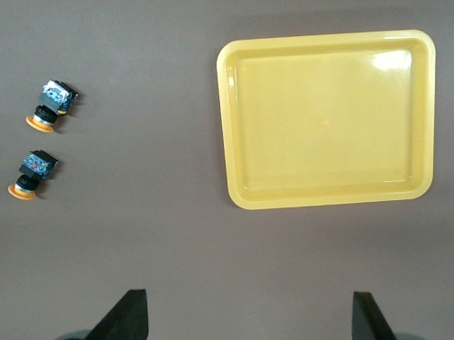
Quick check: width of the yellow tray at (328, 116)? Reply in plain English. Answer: From the image, the width of the yellow tray at (328, 116) is estimated at 33.4cm.
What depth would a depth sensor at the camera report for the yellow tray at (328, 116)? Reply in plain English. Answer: Looking through the camera, the yellow tray at (328, 116) is about 57.0cm away.
